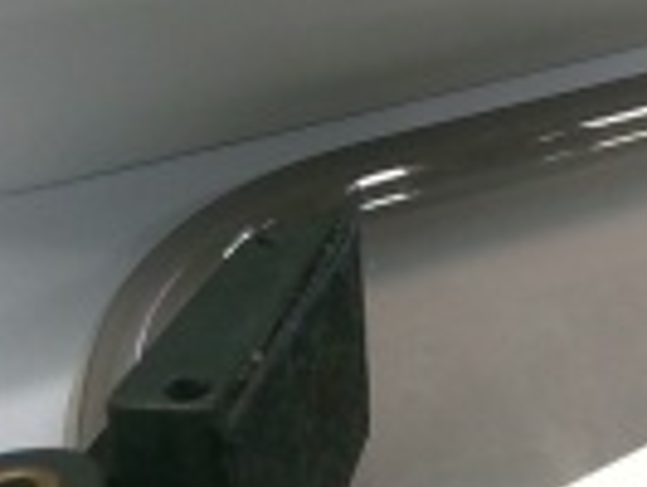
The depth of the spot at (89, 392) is 13 cm.
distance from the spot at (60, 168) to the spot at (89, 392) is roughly 3 cm
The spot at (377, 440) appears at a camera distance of 12 cm.
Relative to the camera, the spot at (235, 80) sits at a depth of 13 cm.
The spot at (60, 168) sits 14 cm from the camera.
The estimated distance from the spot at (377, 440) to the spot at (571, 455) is 2 cm.
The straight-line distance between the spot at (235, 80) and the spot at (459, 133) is 3 cm.
